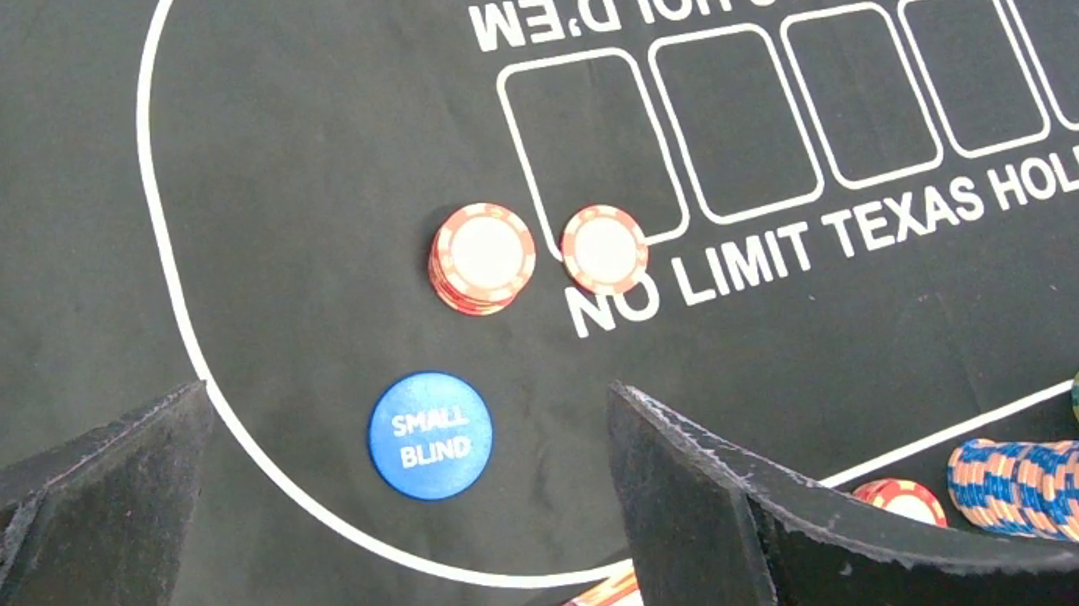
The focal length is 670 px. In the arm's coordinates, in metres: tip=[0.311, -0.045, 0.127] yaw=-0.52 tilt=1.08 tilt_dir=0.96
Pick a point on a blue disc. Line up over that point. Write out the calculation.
Blue disc: pixel (430, 425)
Where the gripper would land: (365, 420)
Gap right in the image ≈ 0.025 m
Gap up in the image ≈ -0.002 m
Image right, in the arm's axes = (cos(yaw), sin(yaw)) = (cos(-0.52), sin(-0.52)) = (0.868, -0.497)
Image up, in the arm's axes = (-sin(yaw), cos(yaw)) = (0.497, 0.868)
Move = gap right × image right + gap up × image up = 0.025 × (0.868, -0.497) + (-0.002) × (0.497, 0.868) = (0.021, -0.014) m
Goal = tip + move = (0.311, -0.045) + (0.021, -0.014) = (0.332, -0.059) m
Distance to move = √(0.021² + (-0.014)²) = 0.025 m
Lined up before moving (within 0.02 m)? 0.025 ≥ 0.02, so no
